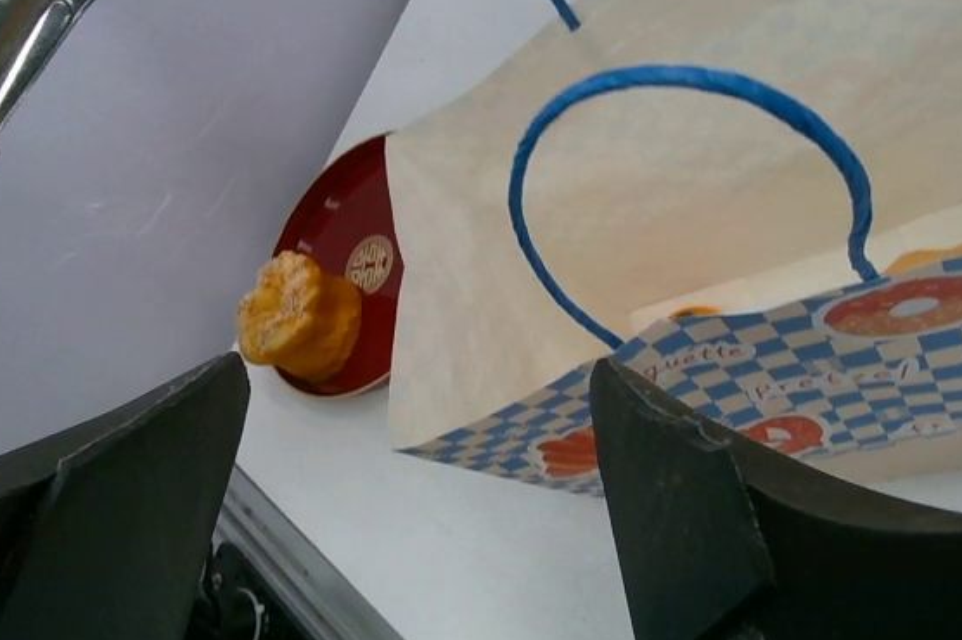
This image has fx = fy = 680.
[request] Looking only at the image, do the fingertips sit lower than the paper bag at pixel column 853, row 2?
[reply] Yes
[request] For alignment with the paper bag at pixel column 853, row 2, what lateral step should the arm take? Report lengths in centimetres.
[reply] Right: 17.4 centimeters
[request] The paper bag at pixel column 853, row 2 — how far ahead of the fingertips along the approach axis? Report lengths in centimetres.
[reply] ~19.0 centimeters
